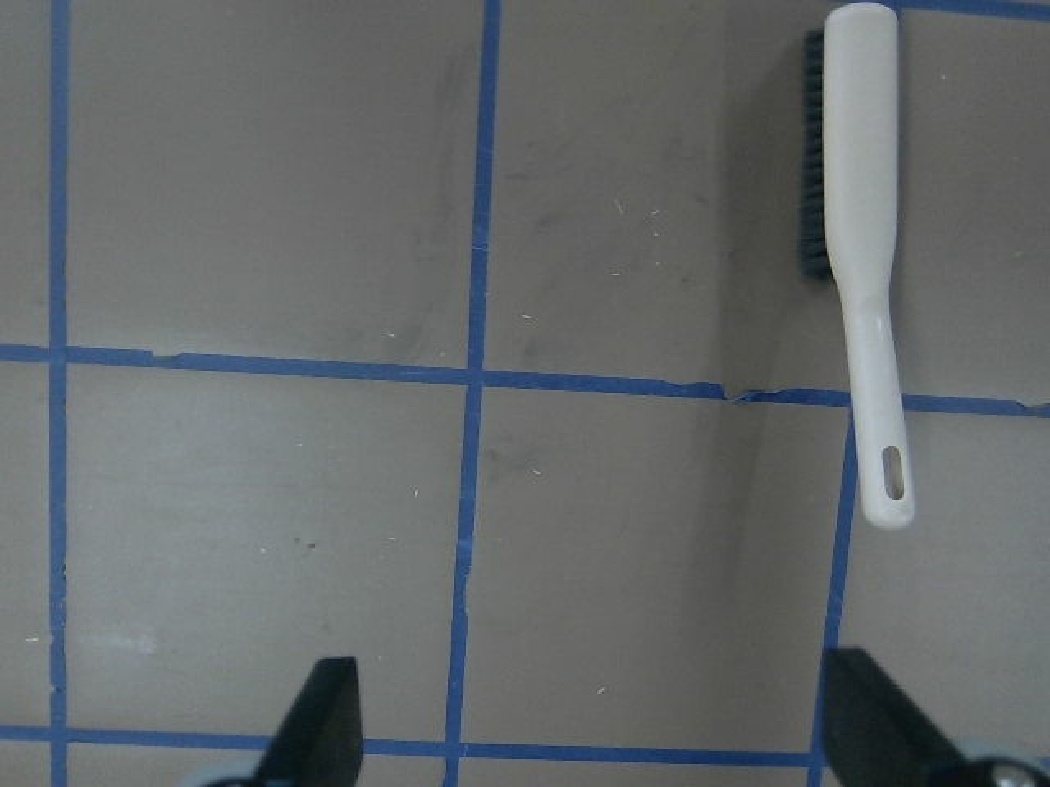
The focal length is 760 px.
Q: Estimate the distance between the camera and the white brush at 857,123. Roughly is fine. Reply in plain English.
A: Measured from the camera, the white brush at 857,123 is 400 millimeters away.
